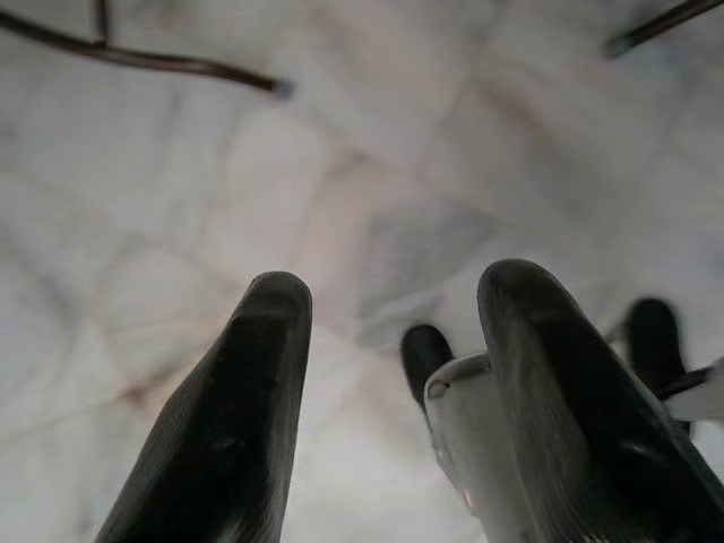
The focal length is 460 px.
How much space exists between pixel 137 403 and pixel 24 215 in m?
0.432

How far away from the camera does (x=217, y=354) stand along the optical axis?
6.8cm

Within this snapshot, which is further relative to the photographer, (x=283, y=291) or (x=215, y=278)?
(x=215, y=278)

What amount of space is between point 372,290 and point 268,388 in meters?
0.592

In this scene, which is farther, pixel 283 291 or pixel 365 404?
pixel 365 404

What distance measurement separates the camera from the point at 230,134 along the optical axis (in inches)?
27.32

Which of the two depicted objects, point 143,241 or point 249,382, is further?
point 143,241

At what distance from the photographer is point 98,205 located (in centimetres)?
78.2

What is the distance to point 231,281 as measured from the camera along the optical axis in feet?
2.200

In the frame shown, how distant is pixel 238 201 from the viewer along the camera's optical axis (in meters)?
0.676

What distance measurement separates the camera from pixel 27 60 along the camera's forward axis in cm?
86.1

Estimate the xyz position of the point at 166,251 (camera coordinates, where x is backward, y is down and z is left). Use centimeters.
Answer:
(-69.9, -2.8, 30.5)

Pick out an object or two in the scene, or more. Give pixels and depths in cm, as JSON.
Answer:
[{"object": "marble floor", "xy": [373, 170], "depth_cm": 65.6}]

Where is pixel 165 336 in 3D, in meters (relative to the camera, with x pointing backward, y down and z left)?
(-0.678, 0.098, 0.298)

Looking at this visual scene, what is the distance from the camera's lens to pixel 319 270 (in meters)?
0.660

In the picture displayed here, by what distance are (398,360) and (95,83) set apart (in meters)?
0.740

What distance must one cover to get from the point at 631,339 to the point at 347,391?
385mm

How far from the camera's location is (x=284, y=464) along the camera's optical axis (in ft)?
0.229
